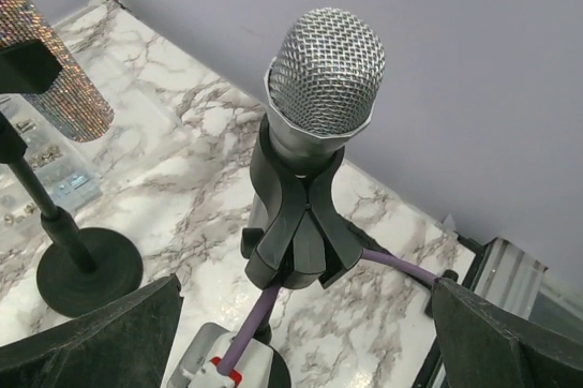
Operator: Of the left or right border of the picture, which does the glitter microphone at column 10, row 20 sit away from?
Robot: right
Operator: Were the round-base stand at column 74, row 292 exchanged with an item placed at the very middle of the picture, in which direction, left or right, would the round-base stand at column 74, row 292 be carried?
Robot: right
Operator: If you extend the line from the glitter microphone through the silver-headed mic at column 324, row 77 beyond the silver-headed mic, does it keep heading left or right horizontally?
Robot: right
